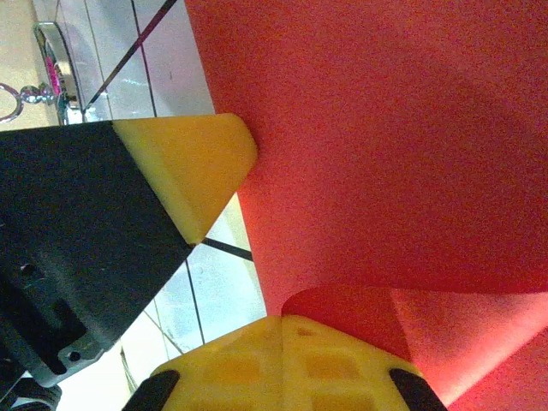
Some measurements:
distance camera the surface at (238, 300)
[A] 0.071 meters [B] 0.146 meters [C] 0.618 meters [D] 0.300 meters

B

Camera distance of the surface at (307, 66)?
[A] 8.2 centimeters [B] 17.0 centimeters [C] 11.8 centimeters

A

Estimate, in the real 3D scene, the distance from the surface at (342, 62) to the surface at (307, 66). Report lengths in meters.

0.011 meters

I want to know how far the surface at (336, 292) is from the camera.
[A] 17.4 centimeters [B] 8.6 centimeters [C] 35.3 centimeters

B

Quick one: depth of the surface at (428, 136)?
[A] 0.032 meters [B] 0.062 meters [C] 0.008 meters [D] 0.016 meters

B

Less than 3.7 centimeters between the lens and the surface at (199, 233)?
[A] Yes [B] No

B

